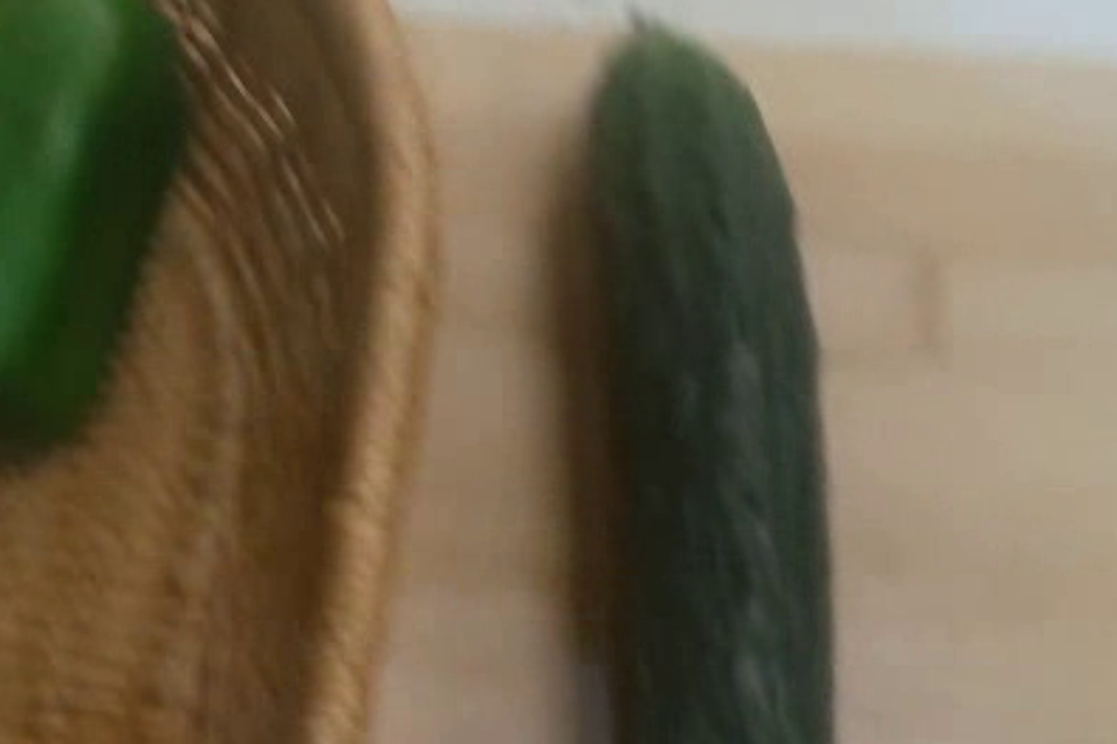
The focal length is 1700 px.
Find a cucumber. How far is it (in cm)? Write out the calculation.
Pixel: (723, 579)
Opposite edges: (620, 611), (831, 601)
Size in the image = √((831 - 620)² + (611 - 601)²) = 211 px
True size ≈ 3.7 cm
Depth = focal length · true size / size in the image = 1700 · 3.7 / 211 = 29.8 cm
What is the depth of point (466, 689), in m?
0.317
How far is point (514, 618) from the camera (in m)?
0.319
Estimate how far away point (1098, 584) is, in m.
0.312
